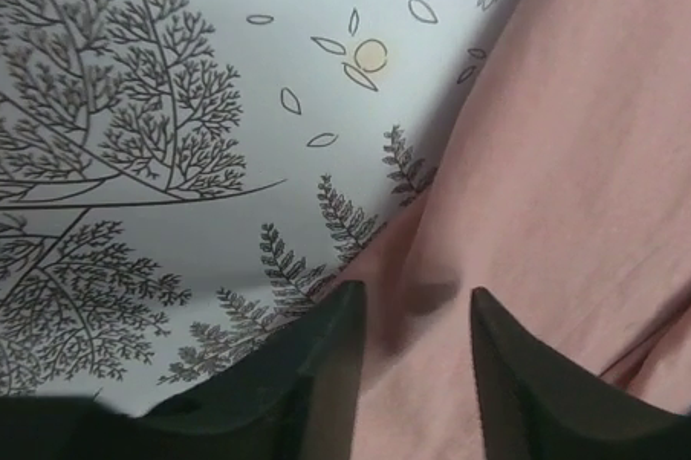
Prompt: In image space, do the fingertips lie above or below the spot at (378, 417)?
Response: above

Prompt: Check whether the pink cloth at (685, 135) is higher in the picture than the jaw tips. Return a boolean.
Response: true

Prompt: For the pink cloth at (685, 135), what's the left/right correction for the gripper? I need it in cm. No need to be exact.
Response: 8 right

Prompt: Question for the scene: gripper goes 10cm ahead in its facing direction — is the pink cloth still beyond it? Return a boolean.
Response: false

